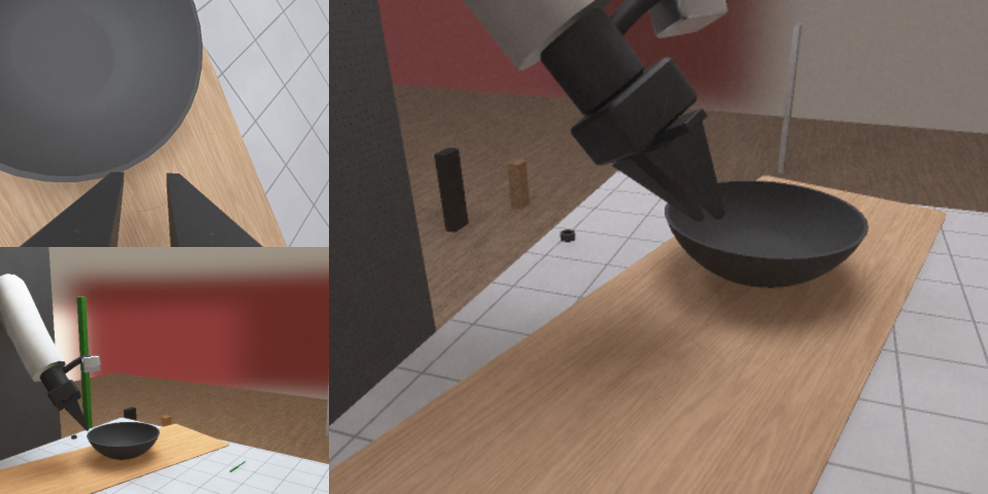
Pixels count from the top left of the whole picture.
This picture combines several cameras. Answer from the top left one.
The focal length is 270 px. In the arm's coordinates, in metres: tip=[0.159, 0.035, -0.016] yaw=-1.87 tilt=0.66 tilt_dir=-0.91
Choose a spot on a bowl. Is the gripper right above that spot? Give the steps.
Bowl: at (44, 57)
Going straight down, the gripper lands at: (105, 165)
Gap right in the picture ≈ -0.045 m
Gap up in the picture ≈ 0.070 m
Picture right, in the arm's axes = (cos(yaw), sin(yaw)) = (cos(-1.87), sin(-1.87)) = (-0.295, -0.956)
Picture up, in the arm's axes = (-sin(yaw), cos(yaw)) = (0.956, -0.295)
Move = gap right * picture right + gap up * picture up = -0.045 * (-0.295, -0.956) + 0.070 * (0.956, -0.295) = (0.080, 0.022) m
New position = tip + move = (0.159, 0.035) + (0.080, 0.022) = (0.239, 0.057) m
Length of the move = sqrt(0.080^2 + 0.022^2) = 0.083 m
Lined up (within 0.02 m)? 0.083 >= 0.02, so no
